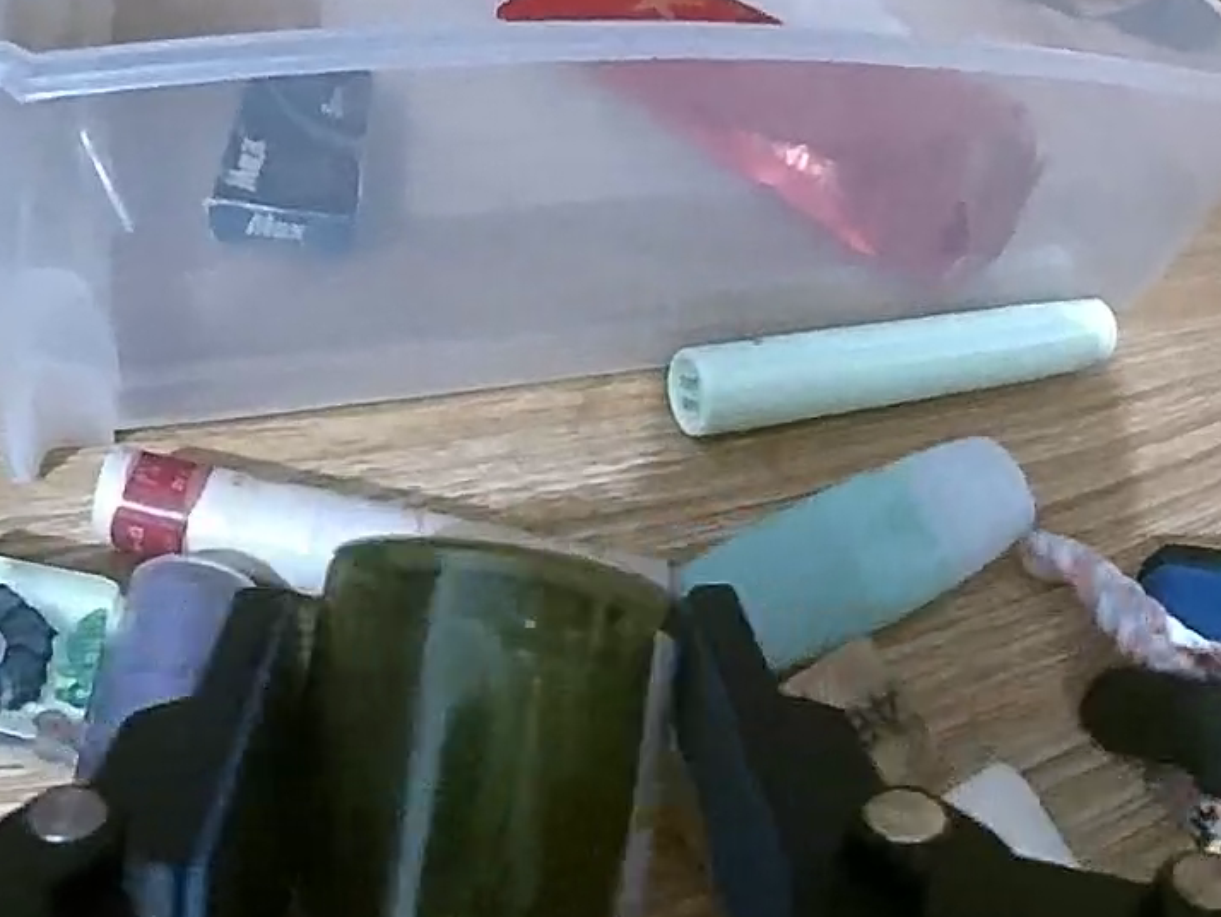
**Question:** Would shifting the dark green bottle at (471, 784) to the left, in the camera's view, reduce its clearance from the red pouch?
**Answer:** no

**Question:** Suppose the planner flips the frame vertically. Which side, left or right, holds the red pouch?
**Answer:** right

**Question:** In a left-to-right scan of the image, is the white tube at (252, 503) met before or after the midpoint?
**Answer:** before

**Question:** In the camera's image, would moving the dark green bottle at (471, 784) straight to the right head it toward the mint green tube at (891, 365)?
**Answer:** yes

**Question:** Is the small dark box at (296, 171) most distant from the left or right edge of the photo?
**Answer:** right

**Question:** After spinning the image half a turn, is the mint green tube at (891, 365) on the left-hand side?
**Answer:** yes

